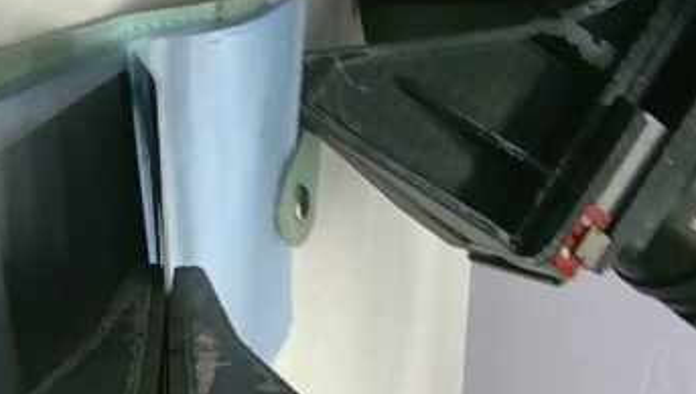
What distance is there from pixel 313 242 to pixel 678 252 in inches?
4.34

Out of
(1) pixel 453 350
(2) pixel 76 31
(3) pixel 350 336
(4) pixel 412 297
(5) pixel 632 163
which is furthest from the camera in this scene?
(1) pixel 453 350

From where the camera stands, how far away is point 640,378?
0.757m

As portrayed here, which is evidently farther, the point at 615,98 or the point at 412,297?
the point at 412,297

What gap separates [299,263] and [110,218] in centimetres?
13.6

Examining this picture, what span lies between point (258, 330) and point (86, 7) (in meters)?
0.094

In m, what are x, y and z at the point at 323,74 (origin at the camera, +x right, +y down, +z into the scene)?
(-0.008, -0.033, 0.241)

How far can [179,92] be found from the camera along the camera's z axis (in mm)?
171

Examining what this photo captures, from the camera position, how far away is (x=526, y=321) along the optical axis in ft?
2.563

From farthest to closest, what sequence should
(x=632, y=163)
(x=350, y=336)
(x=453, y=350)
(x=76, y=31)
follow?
1. (x=453, y=350)
2. (x=350, y=336)
3. (x=632, y=163)
4. (x=76, y=31)

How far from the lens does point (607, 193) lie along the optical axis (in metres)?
0.244

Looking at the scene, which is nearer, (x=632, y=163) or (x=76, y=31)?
(x=76, y=31)

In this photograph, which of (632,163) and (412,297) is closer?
(632,163)

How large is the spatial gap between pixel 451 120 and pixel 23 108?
143 millimetres

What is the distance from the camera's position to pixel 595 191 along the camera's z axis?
0.794 feet

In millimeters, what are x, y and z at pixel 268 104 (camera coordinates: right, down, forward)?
(-20, -22, 212)

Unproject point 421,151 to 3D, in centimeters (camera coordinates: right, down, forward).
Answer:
(1.9, -1.3, 25.0)

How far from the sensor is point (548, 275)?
253 millimetres

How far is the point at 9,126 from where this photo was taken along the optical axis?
126mm

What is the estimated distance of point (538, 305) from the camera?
2.561 ft

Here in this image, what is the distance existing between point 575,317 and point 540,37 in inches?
21.73

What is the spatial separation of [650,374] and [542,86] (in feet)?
1.823

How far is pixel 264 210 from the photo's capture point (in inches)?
8.37
